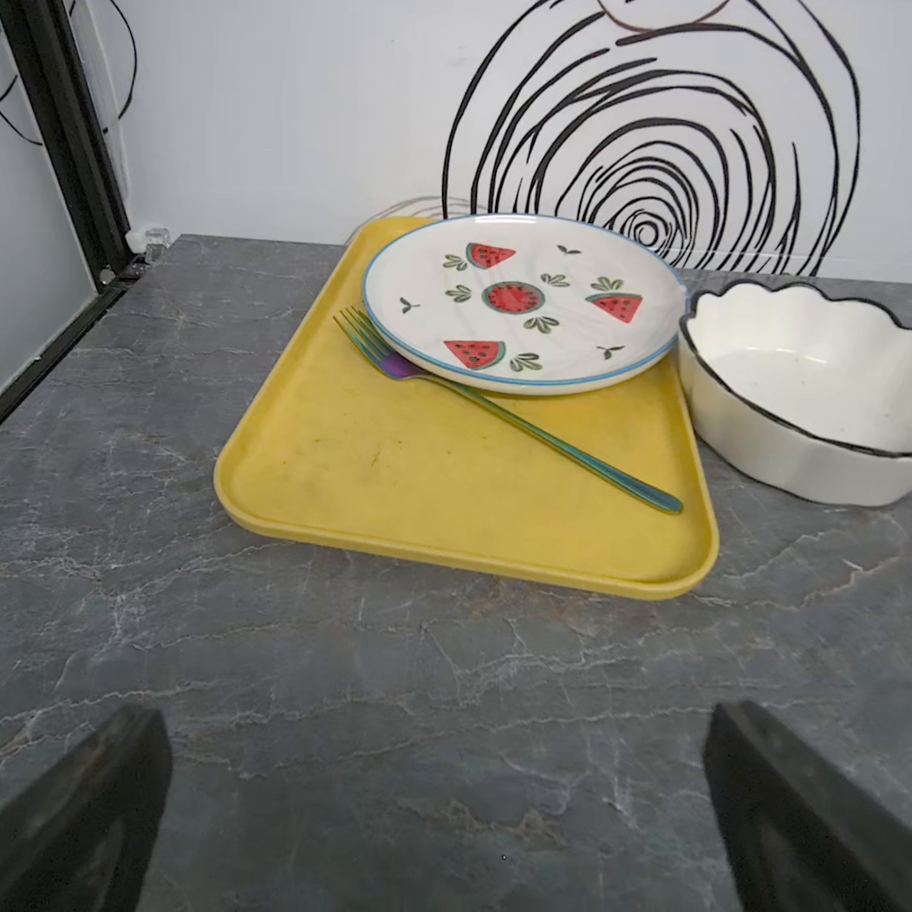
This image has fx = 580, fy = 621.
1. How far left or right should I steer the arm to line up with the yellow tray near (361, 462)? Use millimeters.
35 millimeters to the left
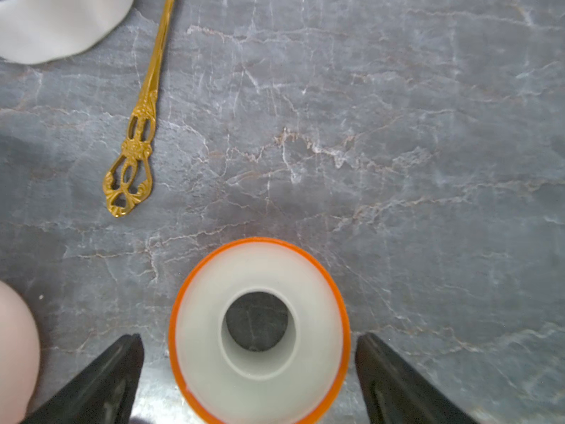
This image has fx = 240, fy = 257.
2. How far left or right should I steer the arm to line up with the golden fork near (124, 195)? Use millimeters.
67 millimeters to the left
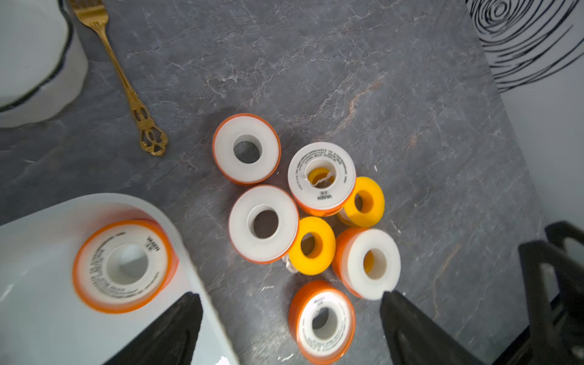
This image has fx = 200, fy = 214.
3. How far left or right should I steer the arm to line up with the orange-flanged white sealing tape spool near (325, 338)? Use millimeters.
38 millimeters to the right
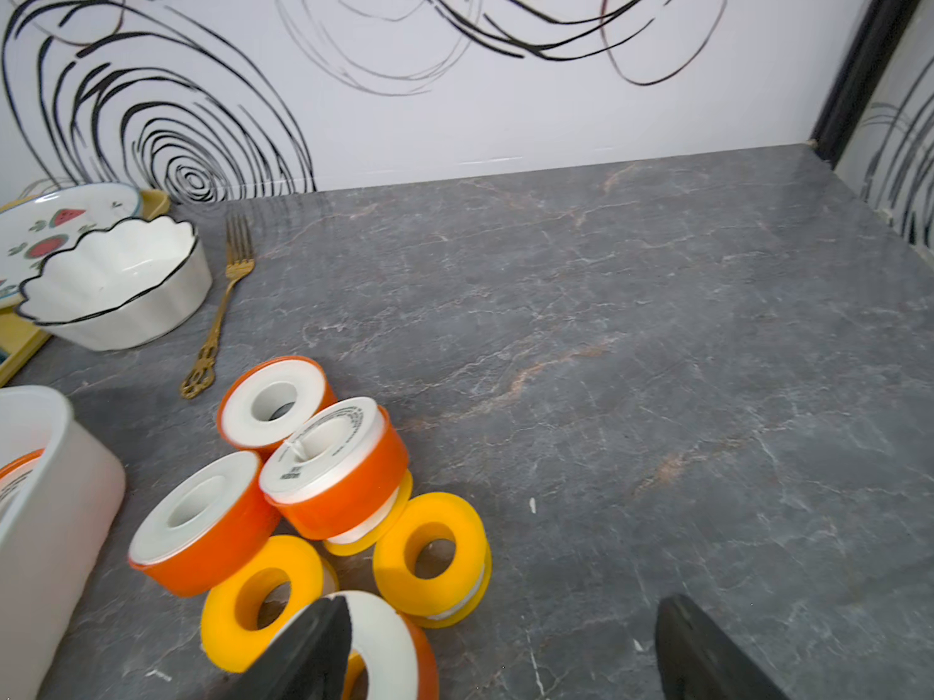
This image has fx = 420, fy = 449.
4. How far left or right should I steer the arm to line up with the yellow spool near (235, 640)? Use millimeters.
126 millimeters to the left
